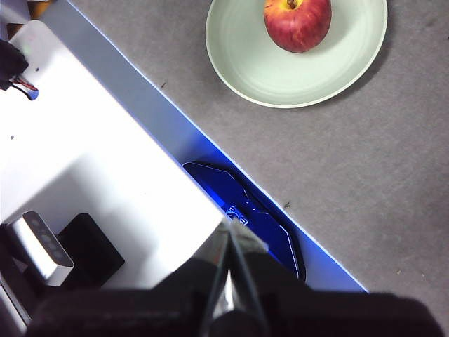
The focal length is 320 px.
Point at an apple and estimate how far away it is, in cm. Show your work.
Location: (298, 23)
Opposite edges: (266, 26), (329, 26)
Apparent span = 329 - 266 = 63 px
Real span ≈ 6.4 cm
Distance from the camera = focal length · real span / apparent span = 320 · 6.4 / 63 = 32.5 cm
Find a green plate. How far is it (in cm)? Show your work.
Location: (280, 78)
Opposite edges: (208, 54), (377, 54)
Apparent span = 377 - 208 = 169 px
Real span ≈ 18.7 cm
Distance from the camera = focal length · real span / apparent span = 320 · 18.7 / 169 = 35.4 cm
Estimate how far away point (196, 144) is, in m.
1.20
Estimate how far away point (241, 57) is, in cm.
39.1
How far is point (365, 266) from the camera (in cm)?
32.7
